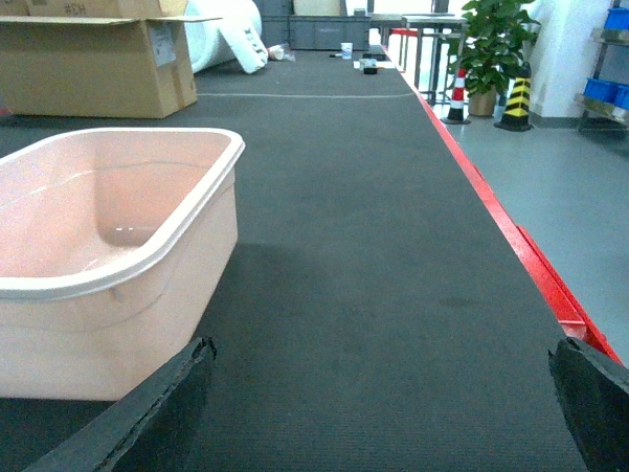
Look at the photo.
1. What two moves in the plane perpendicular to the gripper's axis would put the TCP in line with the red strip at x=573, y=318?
23.3 centimetres right, 21.1 centimetres down
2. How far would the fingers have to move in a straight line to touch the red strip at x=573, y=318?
41.9 centimetres
